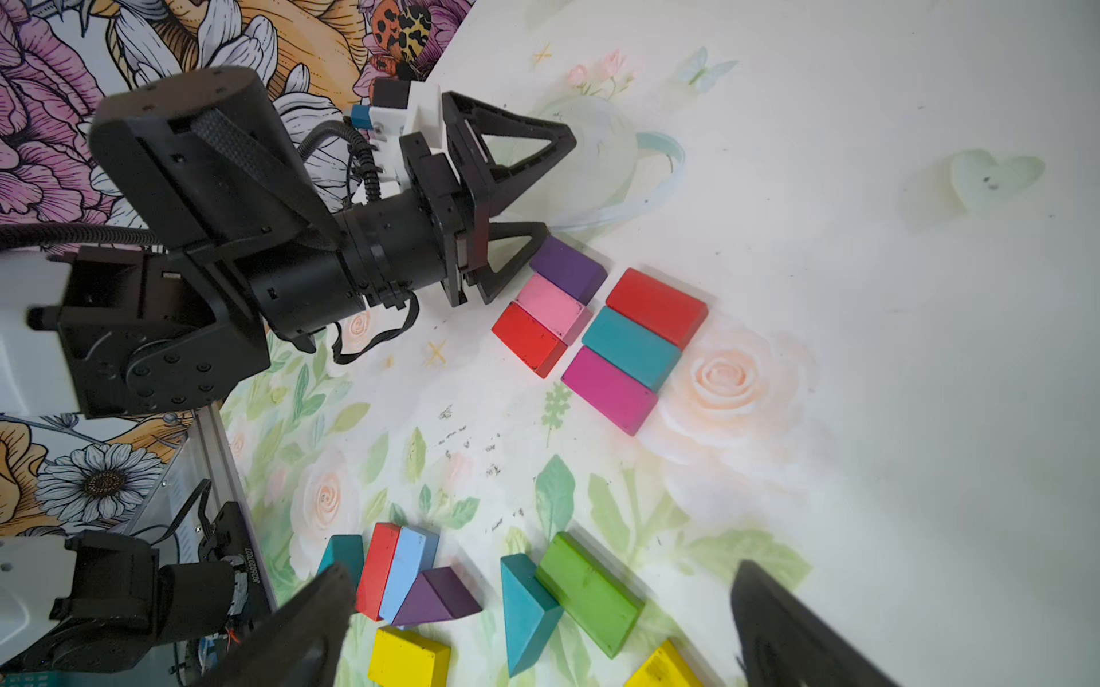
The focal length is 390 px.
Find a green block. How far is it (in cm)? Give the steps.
Pixel: (593, 597)
Opposite edges: (569, 613), (608, 571)
Span in the image = √((608 - 569)² + (613 - 571)²) = 57 px
Real span ≈ 3.3 cm
Depth = focal length × real span / span in the image = 390 × 3.3 / 57 = 22.6 cm
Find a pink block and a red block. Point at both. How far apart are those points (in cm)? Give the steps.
Pink block: at (593, 378), depth ≈ 26.0 cm
Red block: at (643, 299), depth ≈ 25.8 cm
Offset across the image ≈ 6.0 cm
Depth offset = 26.0 - 25.8 = 0.2 cm
Total distance = √(offset across the image² + depth offset²) = √(6.0² + 0.2²) = 6.0 cm
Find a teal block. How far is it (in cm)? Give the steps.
Pixel: (620, 339)
Opposite edges: (593, 321), (670, 372)
Span in the image = √((670 - 593)² + (372 - 321)²) = 92 px
Real span ≈ 6.2 cm
Depth = focal length × real span / span in the image = 390 × 6.2 / 92 = 26.3 cm
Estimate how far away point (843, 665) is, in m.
0.063
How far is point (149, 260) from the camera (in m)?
0.214
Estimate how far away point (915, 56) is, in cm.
23.1
